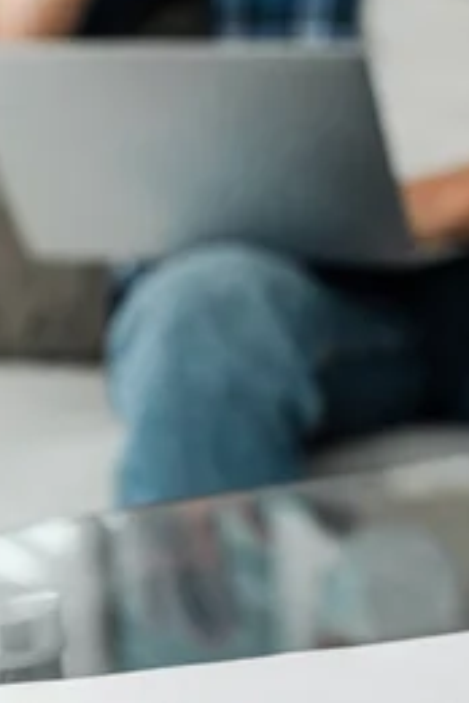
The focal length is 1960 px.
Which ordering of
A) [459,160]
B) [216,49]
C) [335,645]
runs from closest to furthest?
[335,645]
[216,49]
[459,160]

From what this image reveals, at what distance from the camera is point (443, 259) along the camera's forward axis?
1478mm

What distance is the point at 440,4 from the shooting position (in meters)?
1.58

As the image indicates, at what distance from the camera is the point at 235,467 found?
118cm

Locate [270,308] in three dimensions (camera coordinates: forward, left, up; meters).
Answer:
(1.28, -0.02, 0.03)

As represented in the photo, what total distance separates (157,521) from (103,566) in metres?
0.07

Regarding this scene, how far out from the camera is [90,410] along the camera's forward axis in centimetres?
144

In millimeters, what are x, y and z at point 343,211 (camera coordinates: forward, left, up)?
(1254, -70, 89)

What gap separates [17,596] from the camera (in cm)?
82

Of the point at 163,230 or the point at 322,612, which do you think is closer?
the point at 322,612

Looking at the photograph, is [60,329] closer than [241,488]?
No

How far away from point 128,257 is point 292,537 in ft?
1.59

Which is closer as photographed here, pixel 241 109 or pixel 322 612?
pixel 322 612

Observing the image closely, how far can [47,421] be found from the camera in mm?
1406

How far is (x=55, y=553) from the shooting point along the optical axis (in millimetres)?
894

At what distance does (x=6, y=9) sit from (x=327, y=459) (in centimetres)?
45

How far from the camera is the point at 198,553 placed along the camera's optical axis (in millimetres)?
891

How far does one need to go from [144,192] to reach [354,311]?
0.67 ft

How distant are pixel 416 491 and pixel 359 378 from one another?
457mm

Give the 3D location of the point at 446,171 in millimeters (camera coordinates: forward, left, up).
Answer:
(1487, -160, 137)

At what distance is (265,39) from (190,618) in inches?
34.5

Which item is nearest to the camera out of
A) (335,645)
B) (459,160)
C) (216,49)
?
(335,645)

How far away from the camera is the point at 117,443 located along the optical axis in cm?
135
